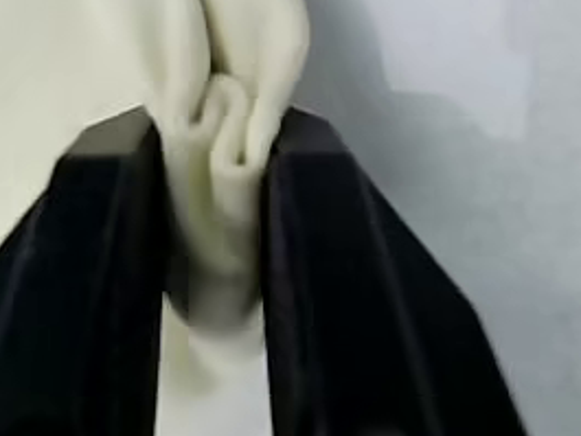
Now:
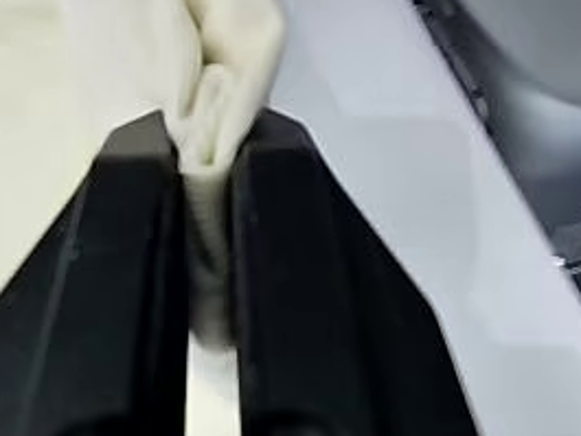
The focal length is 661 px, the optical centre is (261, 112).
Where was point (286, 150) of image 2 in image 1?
on the gripper
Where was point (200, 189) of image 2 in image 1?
moved
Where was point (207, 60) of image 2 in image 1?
moved
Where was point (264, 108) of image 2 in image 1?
on the gripper
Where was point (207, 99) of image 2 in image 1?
moved
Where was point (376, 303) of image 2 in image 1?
on the gripper
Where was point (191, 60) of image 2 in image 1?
moved
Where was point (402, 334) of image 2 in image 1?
on the gripper
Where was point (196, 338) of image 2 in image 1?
on the gripper
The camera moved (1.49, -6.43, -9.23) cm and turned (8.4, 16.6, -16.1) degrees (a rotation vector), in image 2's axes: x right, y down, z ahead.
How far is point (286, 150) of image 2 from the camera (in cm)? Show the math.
In image 1: it moves with the camera, so can't triangulate
Depth ≈ 7.4 cm
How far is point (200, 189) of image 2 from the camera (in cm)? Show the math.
In image 1: it moved, so can't triangulate
Depth ≈ 7.7 cm
